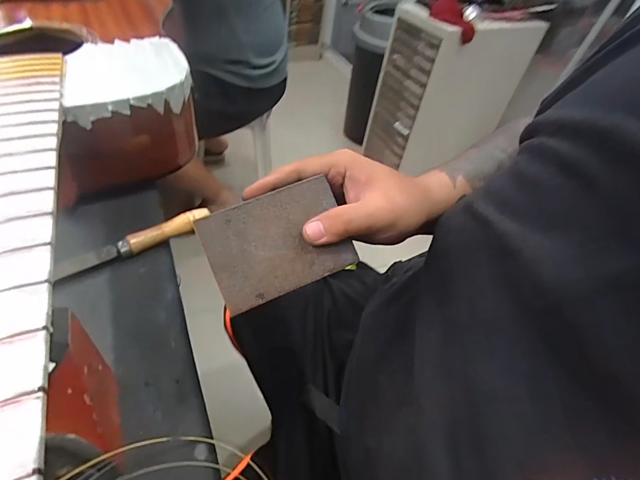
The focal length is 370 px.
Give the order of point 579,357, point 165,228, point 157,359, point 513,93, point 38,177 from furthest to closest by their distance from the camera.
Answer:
point 513,93 → point 165,228 → point 157,359 → point 38,177 → point 579,357

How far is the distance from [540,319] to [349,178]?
150 millimetres

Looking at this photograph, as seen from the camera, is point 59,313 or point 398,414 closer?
point 59,313

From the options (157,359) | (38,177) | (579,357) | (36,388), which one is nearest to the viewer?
(36,388)

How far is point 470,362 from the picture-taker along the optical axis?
218 mm

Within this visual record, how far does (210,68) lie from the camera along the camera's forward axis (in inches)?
40.05

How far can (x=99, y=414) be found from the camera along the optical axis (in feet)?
0.618

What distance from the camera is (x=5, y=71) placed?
305 millimetres

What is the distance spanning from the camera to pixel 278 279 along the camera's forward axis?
25.0 cm

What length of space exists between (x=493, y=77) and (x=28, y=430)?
146.5 cm

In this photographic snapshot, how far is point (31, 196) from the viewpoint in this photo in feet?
0.705

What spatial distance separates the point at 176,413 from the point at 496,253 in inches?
8.99

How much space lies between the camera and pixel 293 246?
0.834 ft

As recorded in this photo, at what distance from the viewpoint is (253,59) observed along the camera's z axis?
3.379 feet

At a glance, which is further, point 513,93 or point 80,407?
point 513,93

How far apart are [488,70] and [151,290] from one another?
4.270 ft

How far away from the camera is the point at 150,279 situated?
319mm

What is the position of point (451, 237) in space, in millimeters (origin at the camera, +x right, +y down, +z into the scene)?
(90, -1, 270)

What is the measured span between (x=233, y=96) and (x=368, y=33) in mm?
934

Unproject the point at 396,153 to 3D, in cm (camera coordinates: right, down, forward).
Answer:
(28.3, -33.3, 145.9)

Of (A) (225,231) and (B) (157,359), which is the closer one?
(A) (225,231)

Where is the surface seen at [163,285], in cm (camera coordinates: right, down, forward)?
(-14.1, 4.1, 31.9)

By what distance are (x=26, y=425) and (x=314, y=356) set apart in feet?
1.214
